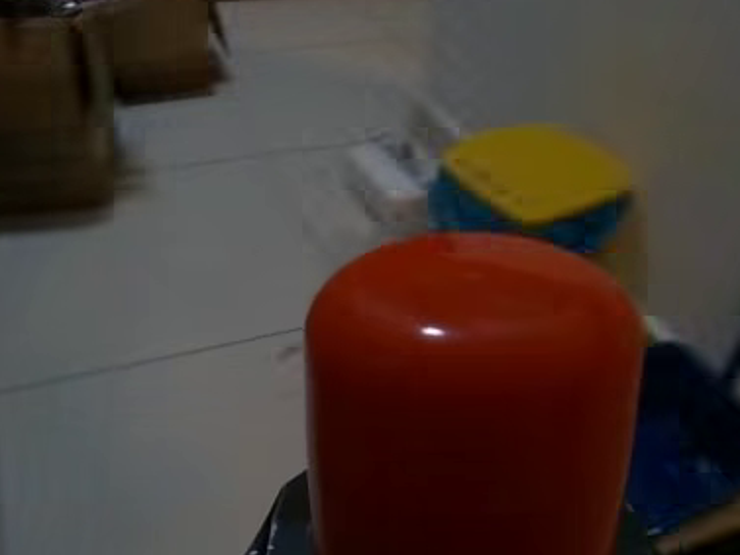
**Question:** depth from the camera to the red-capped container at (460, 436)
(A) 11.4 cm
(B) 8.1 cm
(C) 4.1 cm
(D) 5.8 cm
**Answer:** D

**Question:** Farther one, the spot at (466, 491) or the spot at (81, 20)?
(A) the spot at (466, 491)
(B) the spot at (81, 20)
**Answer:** B

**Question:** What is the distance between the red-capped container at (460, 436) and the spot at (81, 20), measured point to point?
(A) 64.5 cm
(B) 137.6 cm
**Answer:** B

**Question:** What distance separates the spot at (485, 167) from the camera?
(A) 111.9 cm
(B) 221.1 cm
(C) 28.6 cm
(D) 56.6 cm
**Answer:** A

